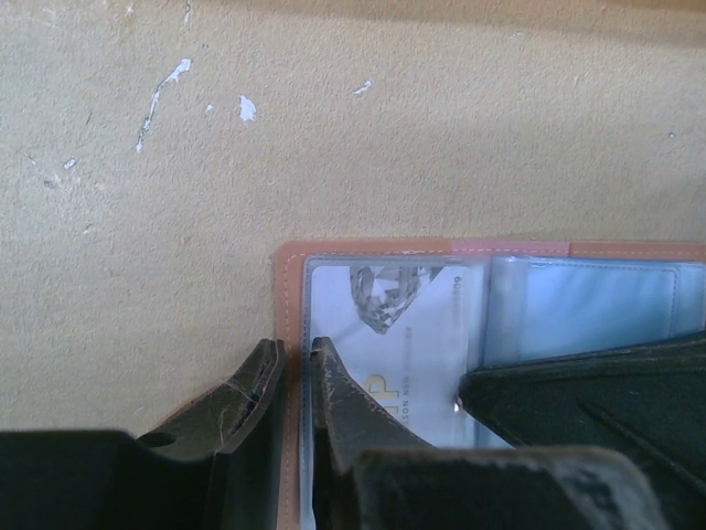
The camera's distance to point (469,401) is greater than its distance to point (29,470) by 128 millimetres.
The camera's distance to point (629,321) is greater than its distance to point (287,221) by 28 millimetres.
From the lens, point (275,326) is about 152 millimetres away.
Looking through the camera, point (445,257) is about 160 millimetres away.
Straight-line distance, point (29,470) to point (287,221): 122 millimetres.
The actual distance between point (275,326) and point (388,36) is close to 98 millimetres.
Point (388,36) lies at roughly 148 millimetres from the camera.
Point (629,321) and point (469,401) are 69 millimetres apart.
